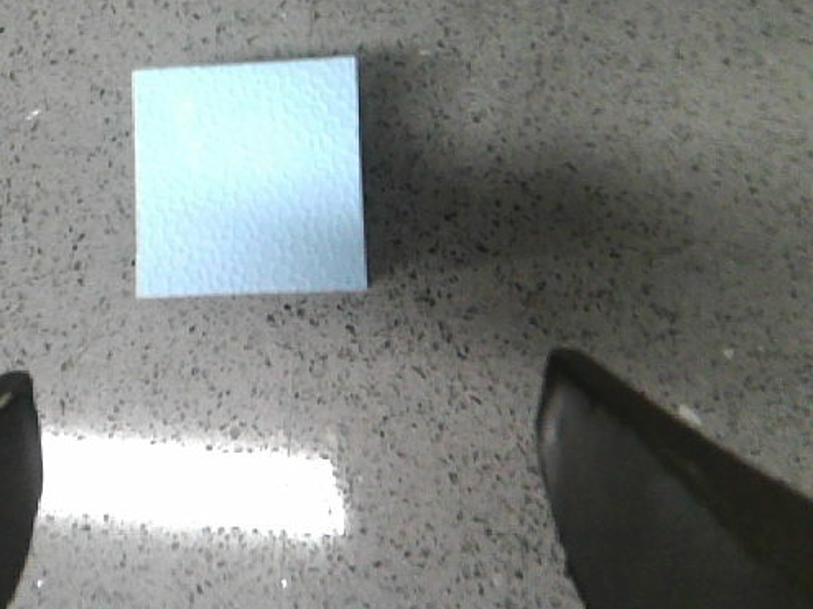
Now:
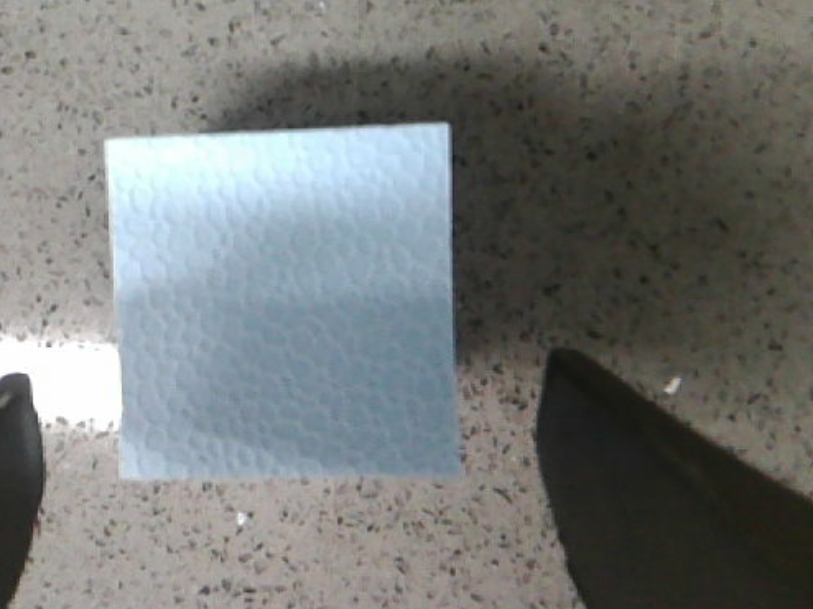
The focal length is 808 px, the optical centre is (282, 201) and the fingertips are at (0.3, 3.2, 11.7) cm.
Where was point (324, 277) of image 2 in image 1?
[275, 158]
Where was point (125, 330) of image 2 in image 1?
[142, 195]
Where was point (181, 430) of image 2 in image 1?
[179, 262]
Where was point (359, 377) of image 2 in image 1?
[298, 223]
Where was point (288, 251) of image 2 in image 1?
[252, 141]
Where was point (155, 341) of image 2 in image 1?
[162, 203]
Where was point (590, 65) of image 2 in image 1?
[473, 55]
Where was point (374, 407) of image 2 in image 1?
[307, 242]
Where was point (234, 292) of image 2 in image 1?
[215, 168]
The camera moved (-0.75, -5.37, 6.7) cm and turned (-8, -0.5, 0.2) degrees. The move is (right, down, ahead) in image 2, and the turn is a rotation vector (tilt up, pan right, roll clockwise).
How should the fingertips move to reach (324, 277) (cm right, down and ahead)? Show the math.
Match in image 1: (275, 158)
Lens distortion: small
With the camera's turn undone = (275, 158) rotated by (8, 0.5, -0.2) degrees = (282, 43)
Disparity in y = 43 − 277 = -234 px
Pixels from centre = 43 − 201 = -158 px
Depth = (focal length × move down − pixels from centre × move ahead) / disparity = (808 × (-5.37) − (-158) × 6.7) / (-234) = (-4338.96 − (-1058.6)) / (-234) = -3280.36 / (-234) = 14.0 cm
Right of the camera = (x − centre x) × depth / focal length = (324 − 282) × 14.0 / 808 = 0.7 cm
Down from the camera = (y − centre y) × depth / focal length = (277 − 201) × 14.0 / 808 = 1.3 cm
From the fingertips = (right, down, depth) − fingertips = (0.7, 1.3, 14.0) − (0.3, 3.2, 11.7) = (0.4, -1.9, 2.3) cm
Would closing now pinch that exact spot? no
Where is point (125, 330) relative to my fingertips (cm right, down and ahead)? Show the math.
Match in image 1: (142, 195)
Lens distortion: small
With the camera's turn undone = (142, 195) rotated by (8, 0.5, -0.2) degrees = (148, 82)
Disparity in y = 82 − 330 = -248 px
Pixels from centre = 82 − 201 = -119 px
Depth = (focal length × move down − pixels from centre × move ahead) / disparity = (808 × (-5.37) − (-119) × 6.7) / (-248) = (-4338.96 − (-797.3)) / (-248) = -3541.66 / (-248) = 14.3 cm
Right of the camera = (x − centre x) × depth / focal length = (125 − 282) × 14.3 / 808 = -2.8 cm
Down from the camera = (y − centre y) × depth / focal length = (330 − 201) × 14.3 / 808 = 2.3 cm
From the fingertips = (right, down, depth) − fingertips = (-2.8, 2.3, 14.3) − (0.3, 3.2, 11.7) = (-3.1, -0.9, 2.6) cm
Would closing now pinch that exact spot? no
